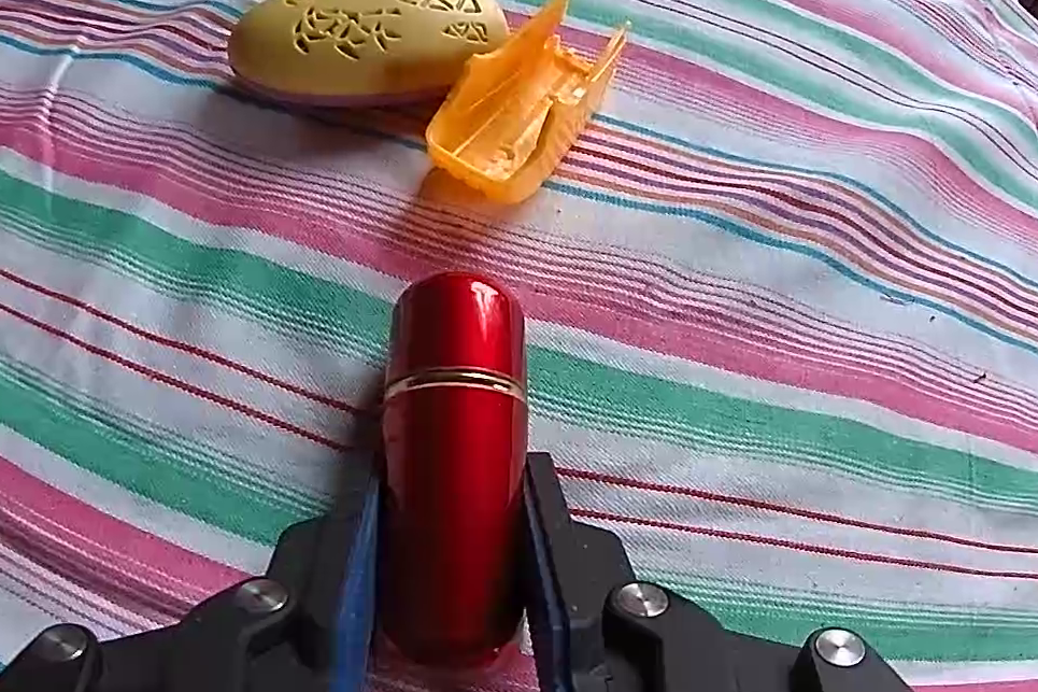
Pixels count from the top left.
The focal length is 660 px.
Is it the red tube or the yellow case that's farther from the camera?
1. the red tube 2. the yellow case

2. the yellow case

How wide is the red tube, so I know how far to open the claw?
1. 23 millimetres 2. 46 millimetres

1. 23 millimetres

What distance is the orange clip from the camera at?
1. 89 millimetres 2. 50 millimetres 3. 157 millimetres 4. 278 millimetres

3. 157 millimetres

Measure how far the orange clip located at [520, 111] and the yellow case located at [369, 41] are from each other.
1. 61 millimetres 2. 41 millimetres

2. 41 millimetres

